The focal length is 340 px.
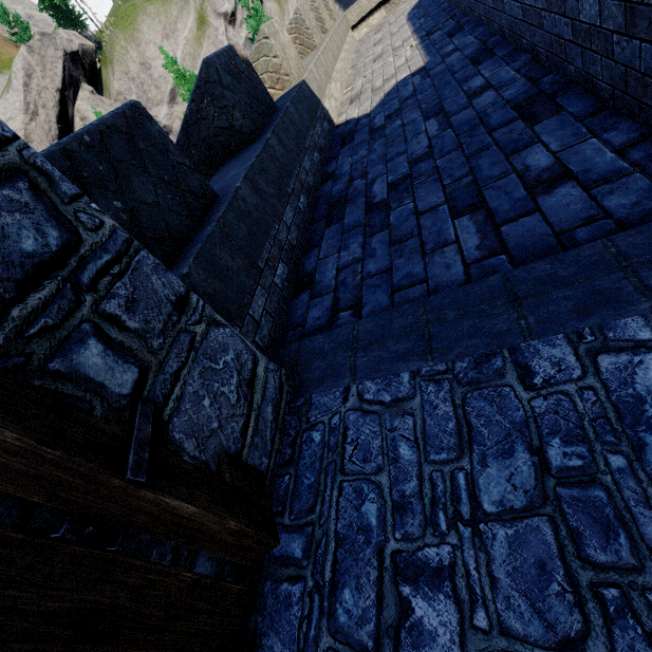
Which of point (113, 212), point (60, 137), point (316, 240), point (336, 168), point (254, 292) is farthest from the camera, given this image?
point (60, 137)

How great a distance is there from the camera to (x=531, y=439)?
149 centimetres

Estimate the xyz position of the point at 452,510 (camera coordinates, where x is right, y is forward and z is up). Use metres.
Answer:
(0.56, 1.48, -0.81)

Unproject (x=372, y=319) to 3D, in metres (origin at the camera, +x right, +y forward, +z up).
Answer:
(0.35, 2.54, 0.05)

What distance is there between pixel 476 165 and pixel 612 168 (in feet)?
3.78

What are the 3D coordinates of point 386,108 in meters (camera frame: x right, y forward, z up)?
(1.06, 5.92, 3.80)

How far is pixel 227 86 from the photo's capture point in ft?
13.9

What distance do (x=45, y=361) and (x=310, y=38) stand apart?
11.2m

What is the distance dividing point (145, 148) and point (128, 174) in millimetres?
384

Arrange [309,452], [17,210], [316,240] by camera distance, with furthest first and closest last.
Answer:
[316,240], [309,452], [17,210]

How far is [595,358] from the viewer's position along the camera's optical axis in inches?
61.2

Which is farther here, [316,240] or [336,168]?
[336,168]

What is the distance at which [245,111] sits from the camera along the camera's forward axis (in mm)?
4446

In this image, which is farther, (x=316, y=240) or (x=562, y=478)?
(x=316, y=240)

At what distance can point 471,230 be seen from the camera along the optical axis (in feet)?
8.70

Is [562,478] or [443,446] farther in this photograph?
[443,446]

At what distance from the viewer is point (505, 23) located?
4632 mm

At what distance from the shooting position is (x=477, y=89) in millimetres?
4365

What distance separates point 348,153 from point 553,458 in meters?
5.28

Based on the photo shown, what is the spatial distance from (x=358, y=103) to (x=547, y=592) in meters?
8.43

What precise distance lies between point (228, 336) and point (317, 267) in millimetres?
1707

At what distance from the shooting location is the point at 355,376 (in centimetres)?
227

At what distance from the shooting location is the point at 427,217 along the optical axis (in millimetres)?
3090
